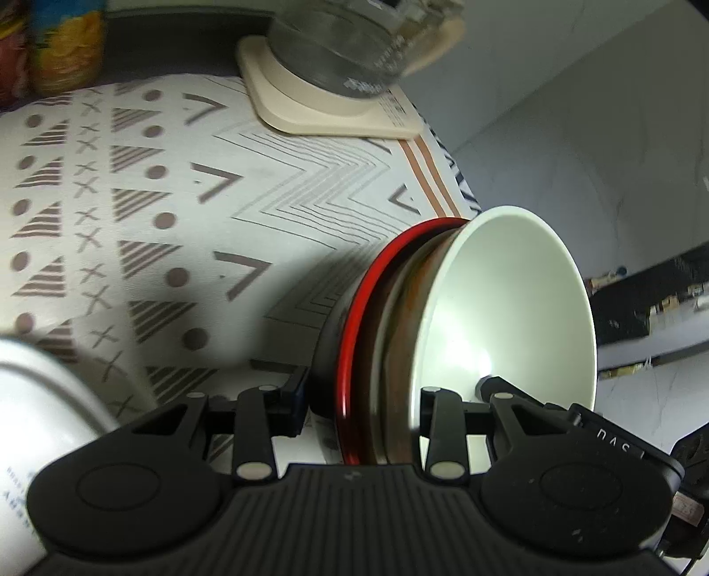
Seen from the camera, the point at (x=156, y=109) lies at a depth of 219 mm.
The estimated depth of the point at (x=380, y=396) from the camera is 106 mm.
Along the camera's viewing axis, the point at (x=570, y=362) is 169 mm out.
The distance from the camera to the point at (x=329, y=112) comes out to 286 mm.
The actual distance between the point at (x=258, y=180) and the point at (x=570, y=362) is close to 265 mm.
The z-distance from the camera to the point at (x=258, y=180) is 252 mm.
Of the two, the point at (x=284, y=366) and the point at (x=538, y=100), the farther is the point at (x=538, y=100).
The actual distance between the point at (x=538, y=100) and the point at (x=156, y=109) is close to 925 mm.
